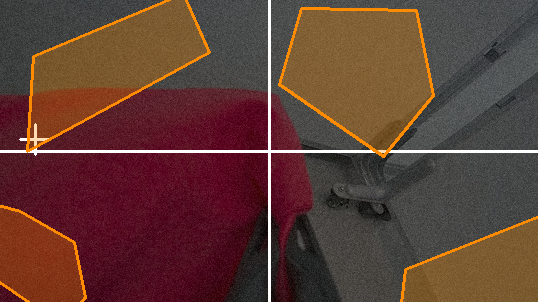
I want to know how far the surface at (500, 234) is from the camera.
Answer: 24.0 inches
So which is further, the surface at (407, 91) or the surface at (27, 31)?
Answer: the surface at (407, 91)
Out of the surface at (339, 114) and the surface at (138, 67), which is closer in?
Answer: the surface at (138, 67)
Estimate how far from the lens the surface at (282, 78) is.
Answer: 25.6 inches
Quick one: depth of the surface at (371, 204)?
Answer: 32.9 inches
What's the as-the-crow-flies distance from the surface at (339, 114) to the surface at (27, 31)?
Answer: 26.5 inches
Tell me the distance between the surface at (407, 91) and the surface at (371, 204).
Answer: 12.9 inches
